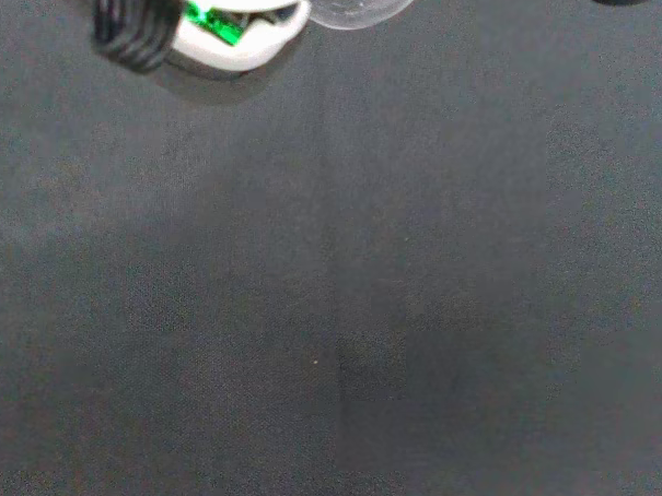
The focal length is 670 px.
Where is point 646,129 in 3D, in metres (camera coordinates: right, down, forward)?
(0.139, -0.052, 0.296)

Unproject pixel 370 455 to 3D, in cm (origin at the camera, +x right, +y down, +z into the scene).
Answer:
(1.2, 6.5, 21.1)

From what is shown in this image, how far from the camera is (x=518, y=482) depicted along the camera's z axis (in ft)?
0.73

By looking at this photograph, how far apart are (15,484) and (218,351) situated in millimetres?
64

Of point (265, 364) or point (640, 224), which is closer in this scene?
point (265, 364)

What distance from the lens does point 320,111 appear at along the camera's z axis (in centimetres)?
25.0

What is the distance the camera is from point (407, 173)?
0.826 feet

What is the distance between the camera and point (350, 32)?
268mm

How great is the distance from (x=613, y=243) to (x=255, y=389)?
0.513 ft

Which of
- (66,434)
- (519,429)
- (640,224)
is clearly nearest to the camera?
(66,434)

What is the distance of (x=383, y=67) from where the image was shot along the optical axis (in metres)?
0.27

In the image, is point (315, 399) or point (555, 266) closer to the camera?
point (315, 399)

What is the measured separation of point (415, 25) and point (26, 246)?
174 mm

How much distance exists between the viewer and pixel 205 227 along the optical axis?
221 mm

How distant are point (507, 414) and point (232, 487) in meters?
0.10

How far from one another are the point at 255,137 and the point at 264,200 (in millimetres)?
25

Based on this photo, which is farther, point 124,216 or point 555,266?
point 555,266

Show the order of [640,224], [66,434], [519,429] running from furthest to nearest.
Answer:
1. [640,224]
2. [519,429]
3. [66,434]

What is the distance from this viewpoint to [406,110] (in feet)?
0.86

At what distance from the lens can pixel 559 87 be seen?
0.950 ft

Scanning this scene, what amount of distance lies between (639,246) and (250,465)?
0.18 metres

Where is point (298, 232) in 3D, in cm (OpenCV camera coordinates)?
(-1.1, -0.5, 23.0)

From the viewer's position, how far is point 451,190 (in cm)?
25.5
